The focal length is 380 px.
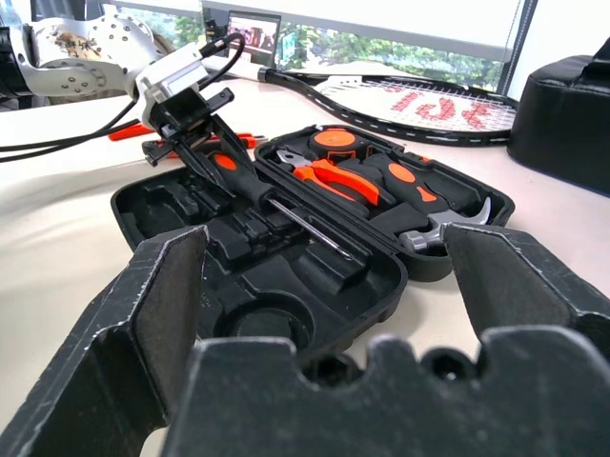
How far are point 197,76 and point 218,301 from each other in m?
0.184

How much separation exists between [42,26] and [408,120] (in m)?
0.429

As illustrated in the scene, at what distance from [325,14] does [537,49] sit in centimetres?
50.4

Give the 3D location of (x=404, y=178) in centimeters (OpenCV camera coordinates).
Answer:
(9.8, -4.4, 35.1)

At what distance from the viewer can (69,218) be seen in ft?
1.124

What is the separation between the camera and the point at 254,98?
65.6 cm

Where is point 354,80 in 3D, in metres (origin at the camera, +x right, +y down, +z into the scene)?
(0.099, -0.260, 0.674)

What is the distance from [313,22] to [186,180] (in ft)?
2.599

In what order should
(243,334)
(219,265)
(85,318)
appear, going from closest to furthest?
(85,318) < (243,334) < (219,265)

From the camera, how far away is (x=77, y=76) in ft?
1.068

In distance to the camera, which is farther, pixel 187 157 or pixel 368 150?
pixel 368 150

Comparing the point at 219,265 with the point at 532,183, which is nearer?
the point at 219,265

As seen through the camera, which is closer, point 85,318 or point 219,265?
point 85,318

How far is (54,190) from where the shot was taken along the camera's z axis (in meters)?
0.382

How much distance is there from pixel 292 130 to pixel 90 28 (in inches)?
10.60

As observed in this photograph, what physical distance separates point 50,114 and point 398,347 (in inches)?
26.50

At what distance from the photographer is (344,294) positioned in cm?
25.7

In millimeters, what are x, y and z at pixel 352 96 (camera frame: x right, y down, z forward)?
(89, -215, 629)

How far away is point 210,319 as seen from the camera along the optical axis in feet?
0.762

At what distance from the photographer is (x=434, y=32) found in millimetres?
779

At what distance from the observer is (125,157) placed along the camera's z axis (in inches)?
17.52

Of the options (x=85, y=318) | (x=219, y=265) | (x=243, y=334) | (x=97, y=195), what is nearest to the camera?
(x=85, y=318)

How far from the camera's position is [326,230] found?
0.970 ft
